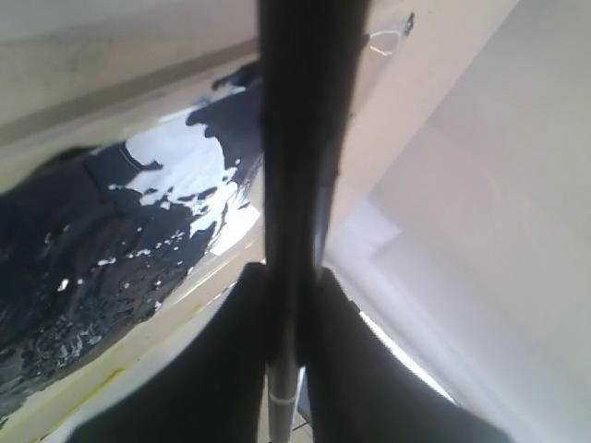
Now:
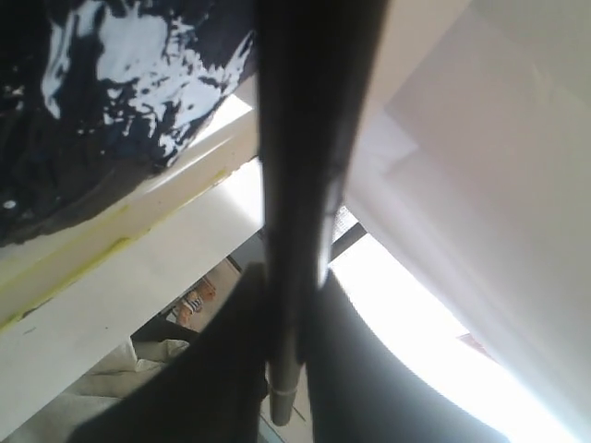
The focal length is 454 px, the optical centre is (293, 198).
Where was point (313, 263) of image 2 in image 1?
on the gripper
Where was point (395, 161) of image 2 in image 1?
[381, 246]
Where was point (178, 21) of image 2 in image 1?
moved
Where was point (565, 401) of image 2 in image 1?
out of view
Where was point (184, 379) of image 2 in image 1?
on the gripper
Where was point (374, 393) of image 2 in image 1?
on the gripper
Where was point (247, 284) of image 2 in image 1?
on the gripper
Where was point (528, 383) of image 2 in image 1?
out of view
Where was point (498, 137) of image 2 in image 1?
[469, 227]
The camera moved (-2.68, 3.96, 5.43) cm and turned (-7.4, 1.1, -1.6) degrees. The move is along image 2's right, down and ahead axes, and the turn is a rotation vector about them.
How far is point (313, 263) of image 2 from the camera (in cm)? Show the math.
Match in image 1: it moves with the camera, so can't triangulate
Depth ≈ 8.8 cm
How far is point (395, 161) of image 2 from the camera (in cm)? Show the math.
Match in image 1: (381, 246)
Lens distortion: small
With the camera's turn undone = (381, 246) rotated by (7.4, -1.1, 1.6) degrees = (371, 189)
Disparity in y = 189 − 161 = 28 px
Pixels from centre = 189 − 198 = -9 px
Depth = (focal length × move down − pixels from centre × move ahead) ÷ disparity = (454 × 3.96 − (-9) × 5.43) ÷ 28 = (1797.84 − (-48.87)) ÷ 28 = 1846.71 ÷ 28 = 66.0 cm
